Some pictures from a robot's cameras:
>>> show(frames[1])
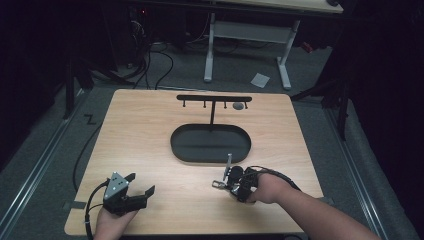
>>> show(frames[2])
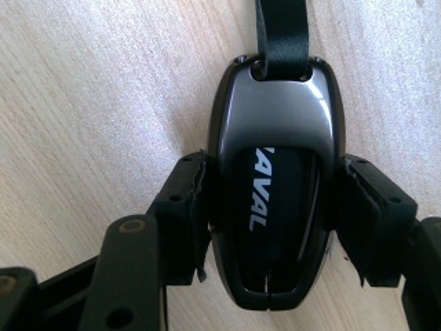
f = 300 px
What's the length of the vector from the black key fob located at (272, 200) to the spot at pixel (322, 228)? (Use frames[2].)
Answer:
17 millimetres.
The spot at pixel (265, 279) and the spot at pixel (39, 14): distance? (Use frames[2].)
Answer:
106 millimetres.
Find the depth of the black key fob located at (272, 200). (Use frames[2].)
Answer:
86 millimetres.
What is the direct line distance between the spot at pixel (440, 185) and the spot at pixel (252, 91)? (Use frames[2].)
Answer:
81 millimetres.
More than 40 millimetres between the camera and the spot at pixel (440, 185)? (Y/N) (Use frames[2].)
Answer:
Y.
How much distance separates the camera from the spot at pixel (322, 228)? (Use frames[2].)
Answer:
85 millimetres.
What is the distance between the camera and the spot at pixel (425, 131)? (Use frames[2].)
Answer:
96 millimetres.
